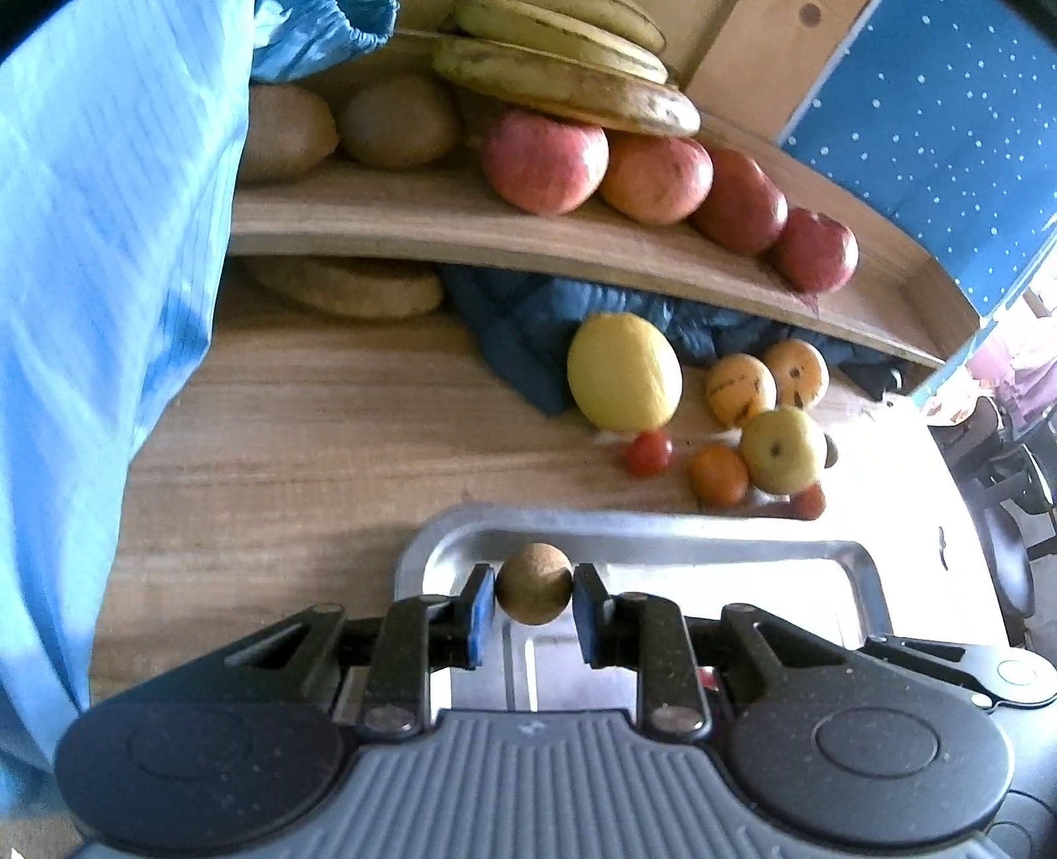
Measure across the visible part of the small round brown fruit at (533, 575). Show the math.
Actual size ~ 2.5 cm
Opposite edges: (533, 542), (533, 626)
Size in pixels = 626 - 542 = 84 px
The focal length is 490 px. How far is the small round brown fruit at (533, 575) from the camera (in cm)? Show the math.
Depth = focal length * actual size / size in pixels = 490 * 2.5 / 84 = 14.6 cm
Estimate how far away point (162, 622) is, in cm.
13.6
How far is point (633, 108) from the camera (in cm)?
17.2
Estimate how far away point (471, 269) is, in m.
0.233
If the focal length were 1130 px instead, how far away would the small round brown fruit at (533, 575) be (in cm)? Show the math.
Depth = focal length * actual size / size in pixels = 1130 * 2.5 / 84 = 33.6 cm
